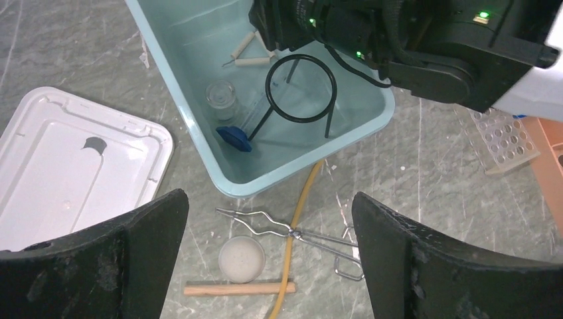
In a left-right flipped copy of this picture, which side would the lid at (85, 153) be on relative to the blue cap at (233, 135), right or left? right
If you faced the camera, which of your ears, left or right, would be nearer to the lid? right
